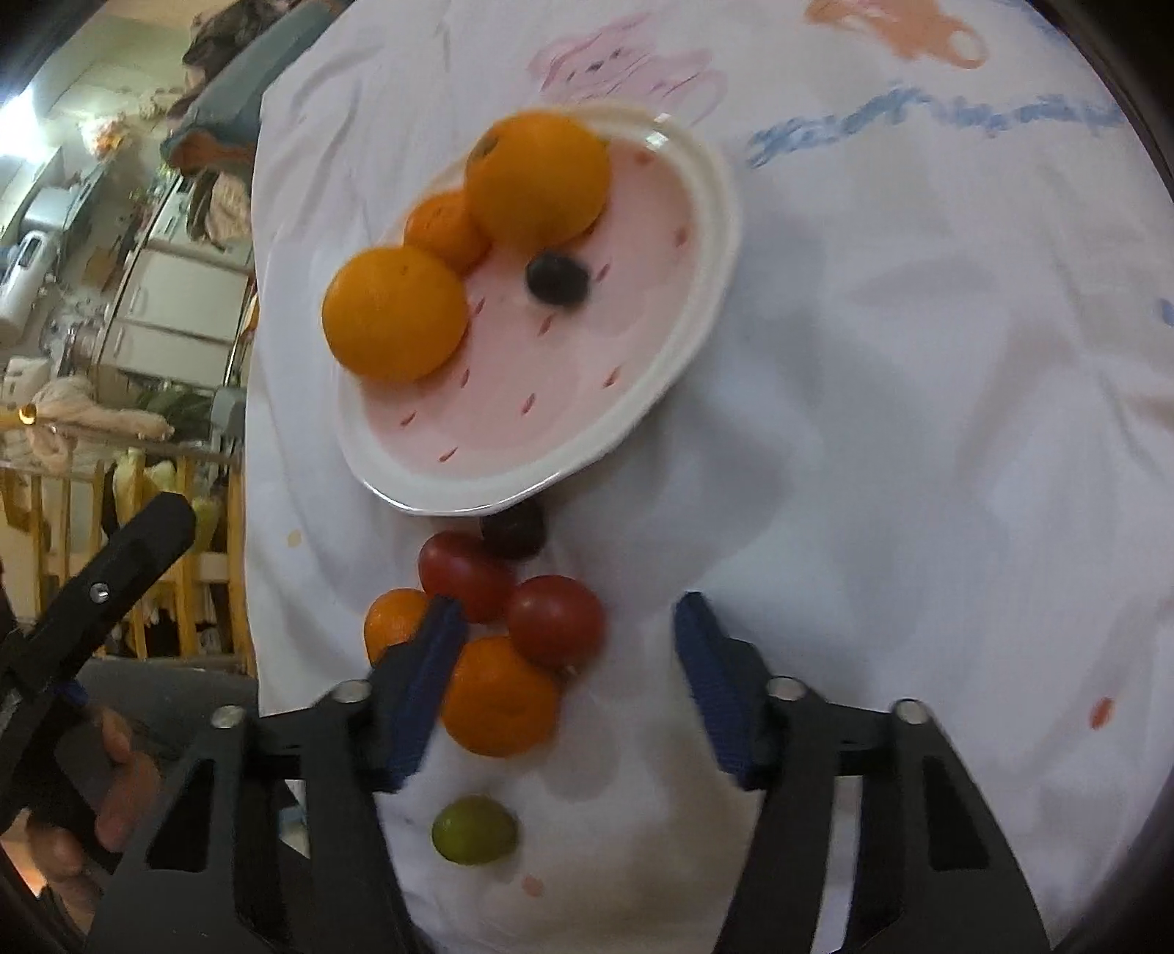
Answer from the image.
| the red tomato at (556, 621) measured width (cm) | 3.1 |
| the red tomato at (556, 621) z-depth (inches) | 5.2 |
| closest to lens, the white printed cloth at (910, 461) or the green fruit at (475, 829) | white printed cloth |
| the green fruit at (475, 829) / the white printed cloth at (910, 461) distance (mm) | 185 |
